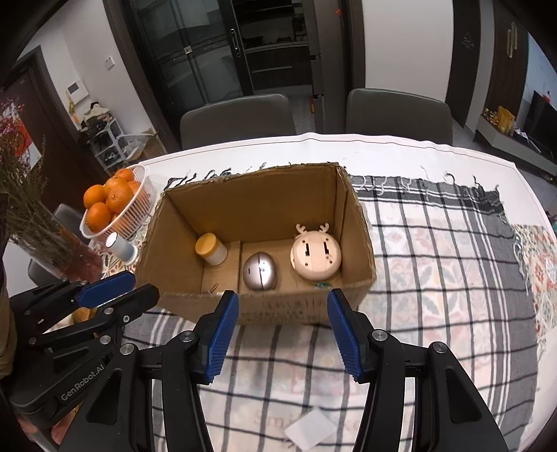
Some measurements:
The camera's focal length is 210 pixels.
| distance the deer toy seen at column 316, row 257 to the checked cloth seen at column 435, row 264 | 0.212 metres |
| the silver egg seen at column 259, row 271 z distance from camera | 0.300 metres |
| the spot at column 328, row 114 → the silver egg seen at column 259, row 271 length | 1.555 metres |
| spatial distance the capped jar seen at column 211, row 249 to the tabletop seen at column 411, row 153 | 0.521 metres |
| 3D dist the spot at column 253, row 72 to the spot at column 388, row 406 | 3.460 metres |
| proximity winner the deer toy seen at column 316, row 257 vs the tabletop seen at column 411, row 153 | The deer toy |
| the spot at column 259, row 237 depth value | 0.349 metres |
